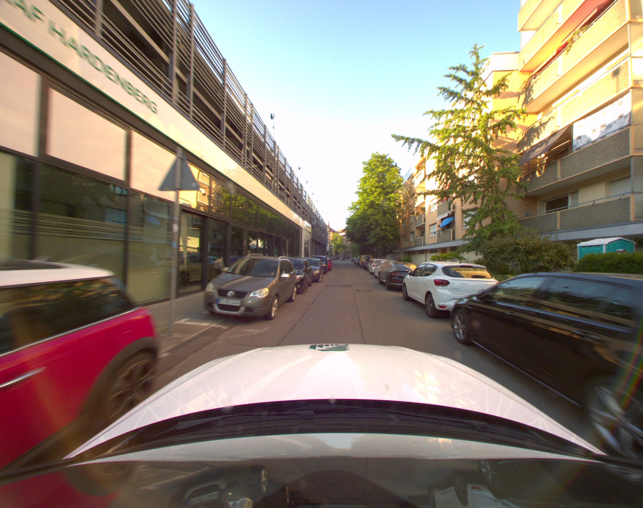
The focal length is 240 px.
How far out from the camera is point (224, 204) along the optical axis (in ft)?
115

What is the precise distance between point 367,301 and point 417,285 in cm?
187

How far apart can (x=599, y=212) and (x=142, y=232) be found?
33004 mm

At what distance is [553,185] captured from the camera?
13615 mm

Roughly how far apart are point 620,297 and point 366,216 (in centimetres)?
3243

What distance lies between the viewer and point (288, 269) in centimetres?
755

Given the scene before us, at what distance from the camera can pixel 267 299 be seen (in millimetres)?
5529

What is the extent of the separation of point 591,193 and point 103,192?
28885 mm

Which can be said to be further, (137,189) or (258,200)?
(258,200)

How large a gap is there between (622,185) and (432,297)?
1290 cm

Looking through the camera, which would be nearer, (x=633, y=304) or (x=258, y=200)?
(x=633, y=304)

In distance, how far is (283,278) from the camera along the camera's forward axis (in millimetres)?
6839

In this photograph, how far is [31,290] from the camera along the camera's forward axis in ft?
5.37

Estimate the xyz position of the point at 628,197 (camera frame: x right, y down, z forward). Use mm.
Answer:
(12096, -2170, 9633)

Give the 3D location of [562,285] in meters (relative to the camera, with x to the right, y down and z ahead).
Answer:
(2.62, 0.36, 2.67)

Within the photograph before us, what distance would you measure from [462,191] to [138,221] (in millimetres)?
28077

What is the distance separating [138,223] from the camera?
23.6 meters

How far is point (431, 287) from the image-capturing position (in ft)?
21.0

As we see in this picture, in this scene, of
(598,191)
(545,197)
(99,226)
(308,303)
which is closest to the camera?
(308,303)

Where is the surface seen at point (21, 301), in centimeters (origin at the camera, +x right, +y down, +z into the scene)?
(-196, 31, 155)

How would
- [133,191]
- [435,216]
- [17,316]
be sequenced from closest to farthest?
1. [17,316]
2. [133,191]
3. [435,216]

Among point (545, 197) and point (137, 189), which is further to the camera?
point (545, 197)

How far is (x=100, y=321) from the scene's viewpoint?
2070 mm
